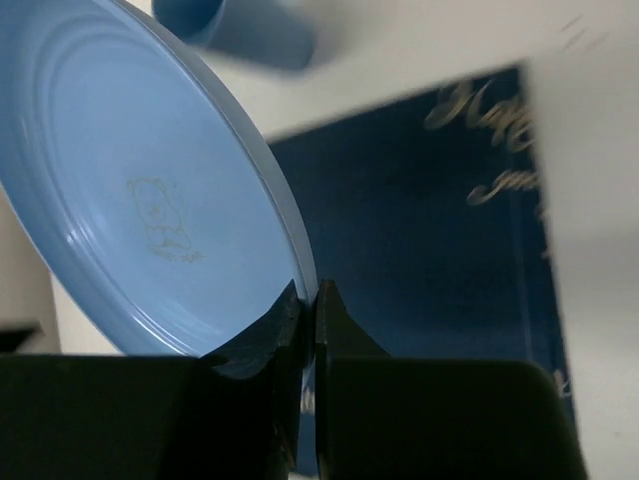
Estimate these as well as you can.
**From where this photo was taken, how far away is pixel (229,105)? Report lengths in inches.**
4.4 in

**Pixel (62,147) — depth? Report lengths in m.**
0.201 m

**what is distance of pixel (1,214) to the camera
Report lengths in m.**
0.688 m

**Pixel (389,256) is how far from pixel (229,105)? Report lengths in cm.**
25.7 cm

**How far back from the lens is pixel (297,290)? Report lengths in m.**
0.125 m

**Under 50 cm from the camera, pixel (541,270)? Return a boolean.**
true

